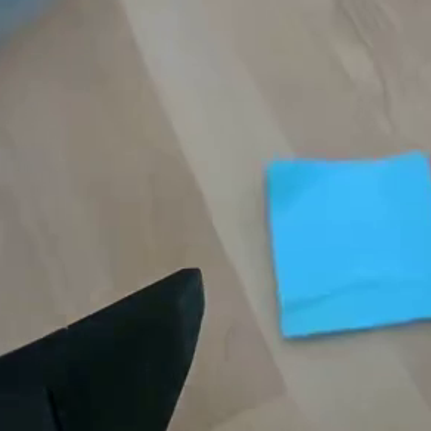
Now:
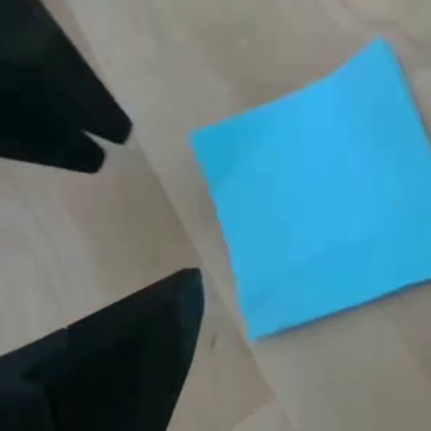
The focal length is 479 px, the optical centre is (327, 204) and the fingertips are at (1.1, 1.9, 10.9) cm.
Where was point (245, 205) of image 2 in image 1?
[296, 228]
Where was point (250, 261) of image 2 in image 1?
[293, 272]
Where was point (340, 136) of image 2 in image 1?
[383, 204]
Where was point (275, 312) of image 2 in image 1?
[309, 318]
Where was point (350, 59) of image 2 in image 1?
[396, 156]
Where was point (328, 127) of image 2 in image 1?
[375, 195]
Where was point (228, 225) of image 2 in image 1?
[277, 237]
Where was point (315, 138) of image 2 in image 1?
[363, 198]
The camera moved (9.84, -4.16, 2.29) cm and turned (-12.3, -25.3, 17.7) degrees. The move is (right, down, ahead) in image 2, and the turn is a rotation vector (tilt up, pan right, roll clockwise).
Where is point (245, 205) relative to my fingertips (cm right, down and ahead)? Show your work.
Match in image 1: (296, 228)
Lens distortion: small
With the camera's turn undone = (296, 228) rotated by (12.3, 25.3, -17.7) degrees = (508, 96)
Disparity in x = 508 - 245 = 263 px
Pixels from centre = 508 - 327 = 181 px
Depth = (focal length * move right - pixels from centre * move ahead) / disparity = (479 * 9.84 - 181 * 2.29) / 263 = (4713.36 - 414.49) / 263 = 4298.87 / 263 = 16.3 cm
Right of the camera = (x - centre x) * depth / focal length = (245 - 327) * 16.3 / 479 = -2.8 cm
Down from the camera = (y - centre y) * depth / focal length = (205 - 204) * 16.3 / 479 = 0.0 cm
From the fingertips = (right, down, depth) - fingertips = (-2.8, 0.0, 16.3) - (1.1, 1.9, 10.9) = (-3.9, -1.9, 5.4) cm
Is that point where the fingertips would close? no
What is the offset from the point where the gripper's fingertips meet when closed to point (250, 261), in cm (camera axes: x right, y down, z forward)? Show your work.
Match in image 1: (293, 272)
Lens distortion: small
With the camera's turn undone = (293, 272) rotated by (12.3, 25.3, -17.7) degrees = (518, 143)
Disparity in x = 518 - 250 = 268 px
Pixels from centre = 518 - 327 = 191 px
Depth = (focal length * move right - pixels from centre * move ahead) / disparity = (479 * 9.84 - 191 * 2.29) / 268 = (4713.36 - 437.39) / 268 = 4275.97 / 268 = 16.0 cm
Right of the camera = (x - centre x) * depth / focal length = (250 - 327) * 16.0 / 479 = -2.6 cm
Down from the camera = (y - centre y) * depth / focal length = (261 - 204) * 16.0 / 479 = 1.9 cm
From the fingertips = (right, down, depth) - fingertips = (-2.6, 1.9, 16.0) - (1.1, 1.9, 10.9) = (-3.7, 0.0, 5.1) cm
Is that point where the fingertips would close? no
